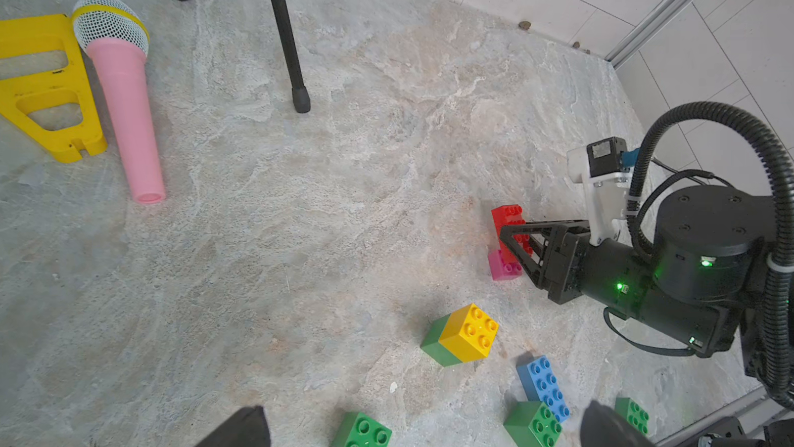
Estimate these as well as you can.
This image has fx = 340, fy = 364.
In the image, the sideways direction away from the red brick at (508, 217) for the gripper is left.
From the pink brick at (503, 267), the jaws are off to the left as seen in the photo.
